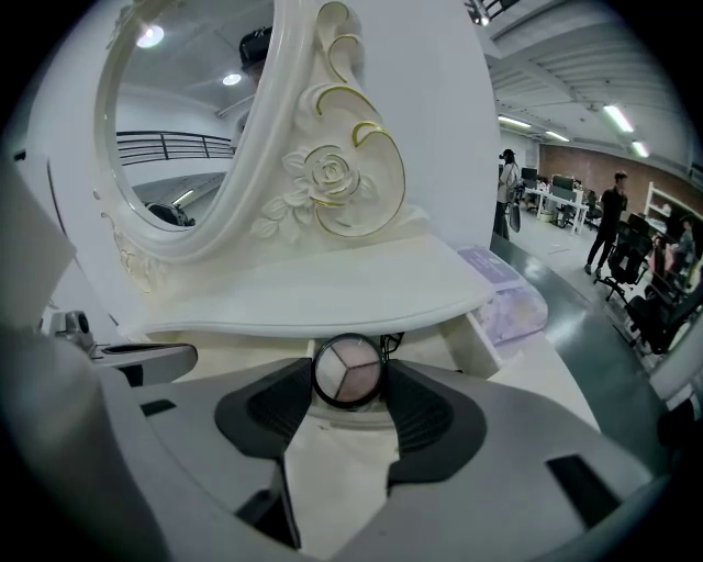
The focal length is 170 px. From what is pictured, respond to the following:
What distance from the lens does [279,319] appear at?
0.451 feet

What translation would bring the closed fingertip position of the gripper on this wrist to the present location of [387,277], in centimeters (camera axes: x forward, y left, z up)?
(5.6, -4.3, 5.5)

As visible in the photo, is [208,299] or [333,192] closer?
[333,192]

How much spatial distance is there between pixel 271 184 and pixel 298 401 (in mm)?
220

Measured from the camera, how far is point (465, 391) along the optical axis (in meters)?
0.052

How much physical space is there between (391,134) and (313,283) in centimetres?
19.0

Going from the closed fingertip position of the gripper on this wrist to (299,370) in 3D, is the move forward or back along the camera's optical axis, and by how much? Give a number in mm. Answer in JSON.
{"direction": "back", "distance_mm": 26}

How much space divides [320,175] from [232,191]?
4.48 inches

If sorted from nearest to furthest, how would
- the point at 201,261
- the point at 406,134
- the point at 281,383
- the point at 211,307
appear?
the point at 281,383 < the point at 406,134 < the point at 211,307 < the point at 201,261

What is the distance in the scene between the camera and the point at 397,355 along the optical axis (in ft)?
0.544

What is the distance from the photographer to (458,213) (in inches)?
8.78

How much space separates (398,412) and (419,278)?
11.3cm

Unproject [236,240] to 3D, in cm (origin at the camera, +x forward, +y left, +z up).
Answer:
(21.5, 16.9, 5.7)

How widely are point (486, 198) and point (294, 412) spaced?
1.187ft

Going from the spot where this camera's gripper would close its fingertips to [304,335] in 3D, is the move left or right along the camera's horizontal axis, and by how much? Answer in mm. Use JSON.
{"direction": "left", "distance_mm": 30}

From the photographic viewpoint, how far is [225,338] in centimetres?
25.5

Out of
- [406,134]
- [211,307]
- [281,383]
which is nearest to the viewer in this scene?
[281,383]

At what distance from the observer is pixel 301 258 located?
23.2 cm

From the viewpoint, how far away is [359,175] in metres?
0.163

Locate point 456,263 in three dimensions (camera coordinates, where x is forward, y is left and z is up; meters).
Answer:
(0.156, -0.111, 0.016)

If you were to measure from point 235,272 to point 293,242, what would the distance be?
122mm

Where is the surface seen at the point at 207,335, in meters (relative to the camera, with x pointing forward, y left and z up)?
(0.267, 0.293, -0.115)

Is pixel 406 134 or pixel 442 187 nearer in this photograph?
pixel 406 134

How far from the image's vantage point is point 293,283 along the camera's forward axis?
18.7 cm

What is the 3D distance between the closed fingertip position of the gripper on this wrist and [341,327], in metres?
0.023

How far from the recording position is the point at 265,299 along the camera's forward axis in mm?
169
